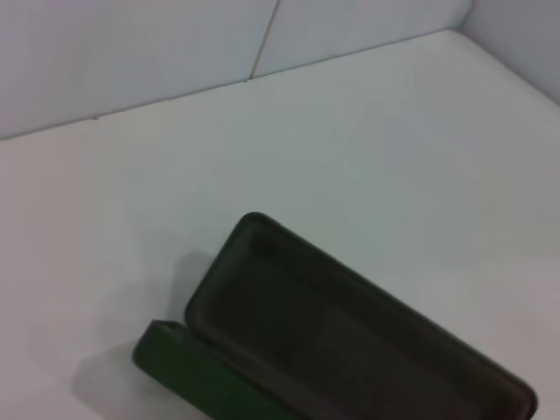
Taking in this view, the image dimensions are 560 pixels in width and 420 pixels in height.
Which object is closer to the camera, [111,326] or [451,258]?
[111,326]

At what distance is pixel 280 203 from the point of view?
34.1 cm

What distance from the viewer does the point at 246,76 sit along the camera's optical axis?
1.355 feet

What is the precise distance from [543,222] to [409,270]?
0.17 m

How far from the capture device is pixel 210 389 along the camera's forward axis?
0.742 feet

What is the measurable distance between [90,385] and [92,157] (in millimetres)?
136

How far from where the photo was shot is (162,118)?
0.35 meters

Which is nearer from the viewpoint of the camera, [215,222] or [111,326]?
[111,326]

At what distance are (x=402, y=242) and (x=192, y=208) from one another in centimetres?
14.4

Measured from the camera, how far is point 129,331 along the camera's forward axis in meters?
0.25

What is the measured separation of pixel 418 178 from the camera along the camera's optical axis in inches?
16.43

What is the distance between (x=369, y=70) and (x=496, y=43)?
0.23 m

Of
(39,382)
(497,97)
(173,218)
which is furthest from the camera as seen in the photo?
(497,97)

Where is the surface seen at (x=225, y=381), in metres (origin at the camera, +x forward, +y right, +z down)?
(0.226, -0.021, 0.071)

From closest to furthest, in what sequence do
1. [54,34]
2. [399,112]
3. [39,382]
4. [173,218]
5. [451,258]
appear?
[39,382], [54,34], [173,218], [451,258], [399,112]

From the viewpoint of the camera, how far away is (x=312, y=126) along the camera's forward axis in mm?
411

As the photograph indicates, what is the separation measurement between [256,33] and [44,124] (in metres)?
0.16

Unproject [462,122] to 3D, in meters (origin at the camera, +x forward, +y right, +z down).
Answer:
(0.505, 0.177, -0.084)

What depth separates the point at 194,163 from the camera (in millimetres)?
337

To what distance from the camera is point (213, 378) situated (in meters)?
0.23

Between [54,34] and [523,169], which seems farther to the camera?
[523,169]

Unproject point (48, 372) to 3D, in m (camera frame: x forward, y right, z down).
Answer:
(0.223, -0.093, 0.066)

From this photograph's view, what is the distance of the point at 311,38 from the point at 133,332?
29.2cm
